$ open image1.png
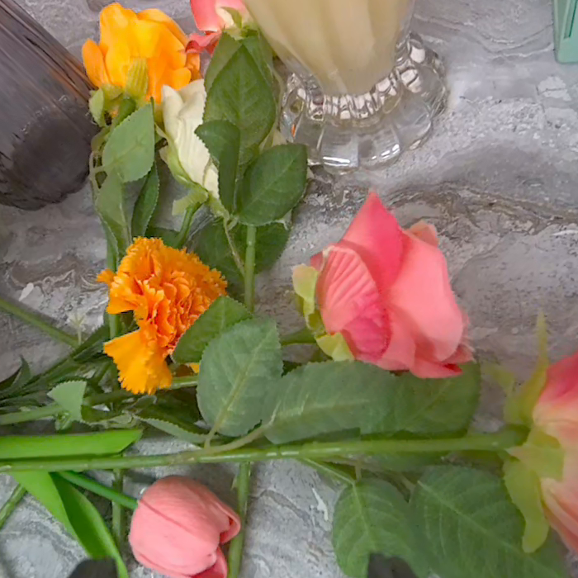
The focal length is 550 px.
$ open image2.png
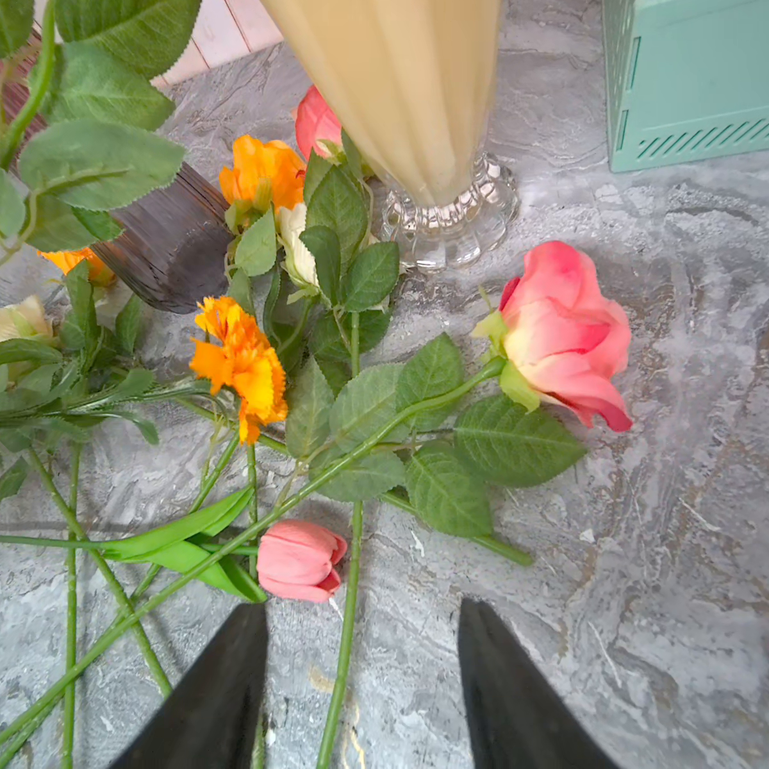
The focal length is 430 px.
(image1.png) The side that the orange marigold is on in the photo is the left.
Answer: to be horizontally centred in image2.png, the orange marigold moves right.
